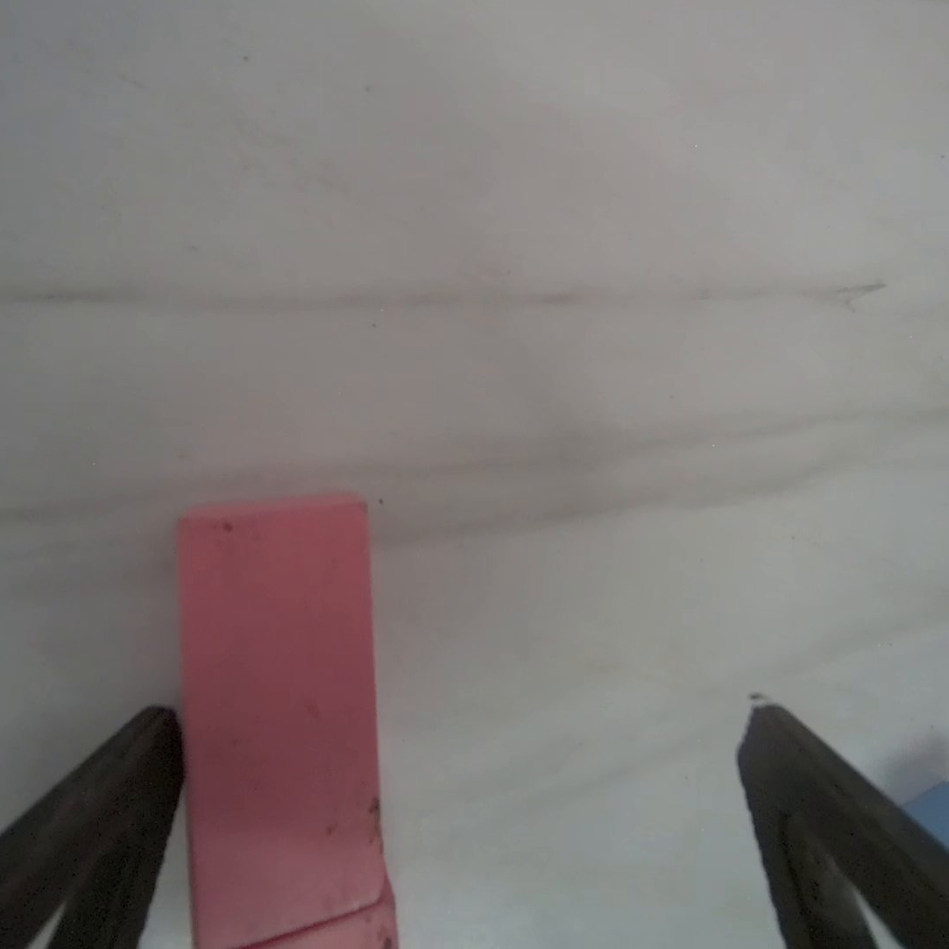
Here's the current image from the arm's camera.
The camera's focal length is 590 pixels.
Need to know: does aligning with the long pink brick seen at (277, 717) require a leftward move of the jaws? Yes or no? yes
